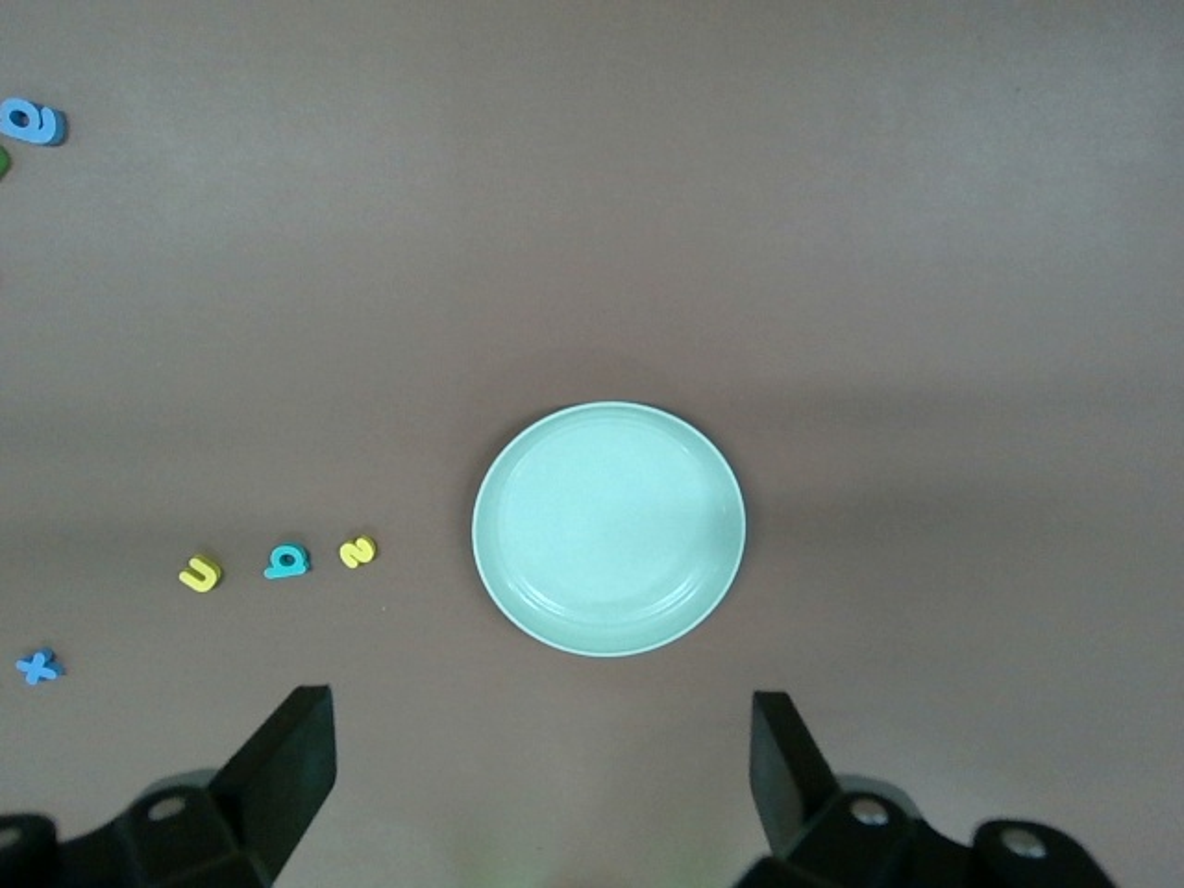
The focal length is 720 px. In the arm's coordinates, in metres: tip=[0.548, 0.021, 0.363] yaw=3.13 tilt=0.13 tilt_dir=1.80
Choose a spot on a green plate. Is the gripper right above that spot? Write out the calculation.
Green plate: pixel (607, 530)
Going straight down, the gripper lands at: (560, 417)
Offset right in the picture ≈ 0.033 m
Offset up in the picture ≈ -0.094 m
Picture right, in the arm's axes = (cos(yaw), sin(yaw)) = (cos(3.13), sin(3.13)) = (-1.000, 0.012)
Picture up, in the arm's axes = (-sin(yaw), cos(yaw)) = (-0.012, -1.000)
Move = offset right × picture right + offset up × picture up = 0.033 × (-1.000, 0.012) + (-0.094) × (-0.012, -1.000) = (-0.032, 0.094) m
Target = tip + move = (0.548, 0.021) + (-0.032, 0.094) = (0.516, 0.115) m
Length of the move = √((-0.032)² + 0.094²) = 0.099 m
Lined up (within 0.02 m)? 0.099 ≥ 0.02, so no
